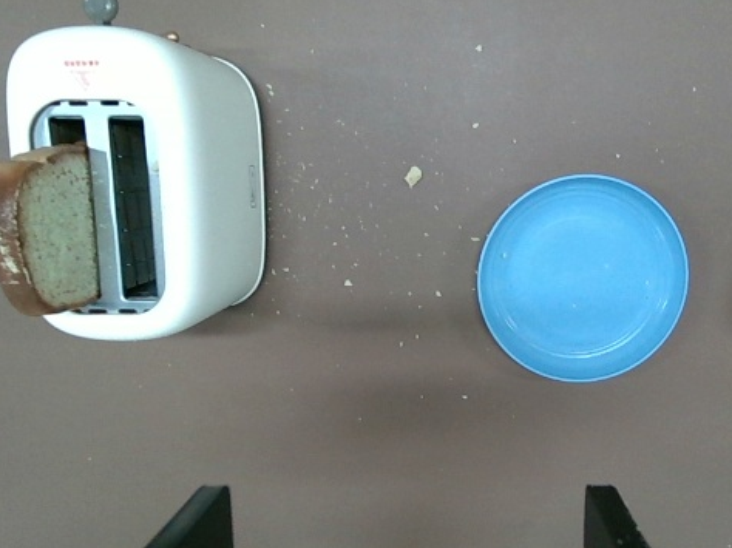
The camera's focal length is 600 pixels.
If the photo were flipped horizontally, which side would the blue plate at pixel [582, 269] be on, right or left?
left
If you stood in front of the camera looking at it, would the blue plate at pixel [582, 269] be on your left?
yes
Scanning sideways across the image, starting from which edge, left or right, would the toaster turn up sooner?
left
Before grasping, the arm should get the toaster into the image centre. Should the camera yaw left or right?
left
